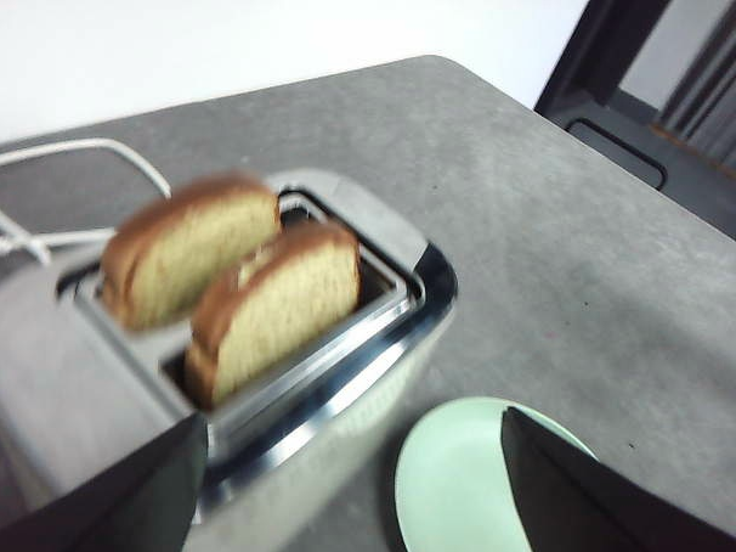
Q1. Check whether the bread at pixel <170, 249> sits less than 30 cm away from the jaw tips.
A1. yes

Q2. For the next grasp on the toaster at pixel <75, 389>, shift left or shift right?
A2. left

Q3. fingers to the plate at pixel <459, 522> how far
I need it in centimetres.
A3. 35.2 cm

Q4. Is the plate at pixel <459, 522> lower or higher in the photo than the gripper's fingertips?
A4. lower

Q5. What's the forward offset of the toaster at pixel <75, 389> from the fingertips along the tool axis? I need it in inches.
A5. 3.9 in

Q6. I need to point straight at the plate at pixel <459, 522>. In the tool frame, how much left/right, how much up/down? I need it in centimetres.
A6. 7.9 cm to the right, then 24.8 cm down

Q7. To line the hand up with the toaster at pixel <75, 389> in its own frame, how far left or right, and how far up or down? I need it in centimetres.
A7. 11.9 cm to the left, then 4.9 cm down

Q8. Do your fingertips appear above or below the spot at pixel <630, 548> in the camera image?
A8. above

